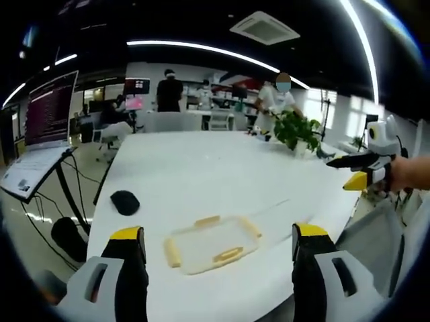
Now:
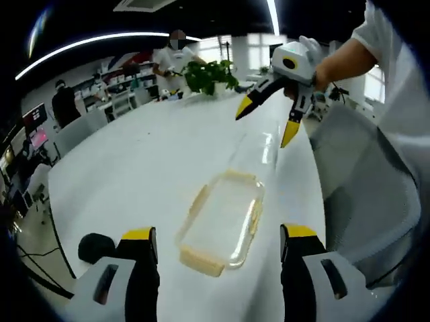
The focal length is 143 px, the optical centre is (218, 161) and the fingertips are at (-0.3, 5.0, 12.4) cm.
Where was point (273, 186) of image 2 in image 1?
[267, 251]
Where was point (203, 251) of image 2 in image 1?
[179, 248]
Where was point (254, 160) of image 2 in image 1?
[273, 224]
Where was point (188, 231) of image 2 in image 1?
[183, 233]
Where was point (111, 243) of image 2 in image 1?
[136, 204]
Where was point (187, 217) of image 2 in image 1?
[191, 226]
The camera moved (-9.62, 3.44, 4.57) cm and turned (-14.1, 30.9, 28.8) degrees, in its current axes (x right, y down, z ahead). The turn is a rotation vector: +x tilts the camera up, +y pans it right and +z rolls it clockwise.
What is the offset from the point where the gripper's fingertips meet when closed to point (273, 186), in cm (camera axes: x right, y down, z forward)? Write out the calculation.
In image 1: (267, 251)
Lens distortion: too large to triangulate
Depth ≈ 27.3 cm
Right of the camera ≈ 11.3 cm
Down from the camera ≈ 5.1 cm
Offset = (right, down, depth) - fingertips = (11.3, 5.1, 27.3) - (-0.3, 5.0, 12.4) = (11.6, 0.1, 14.9) cm
Is that point where the fingertips would close? no
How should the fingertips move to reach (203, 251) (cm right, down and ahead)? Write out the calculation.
In image 1: (179, 248)
Lens distortion: too large to triangulate
Depth ≈ 17.9 cm
Right of the camera ≈ -2.2 cm
Down from the camera ≈ 13.1 cm
Offset = (right, down, depth) - fingertips = (-2.2, 13.1, 17.9) - (-0.3, 5.0, 12.4) = (-1.9, 8.1, 5.5) cm
Is that point where the fingertips would close? no
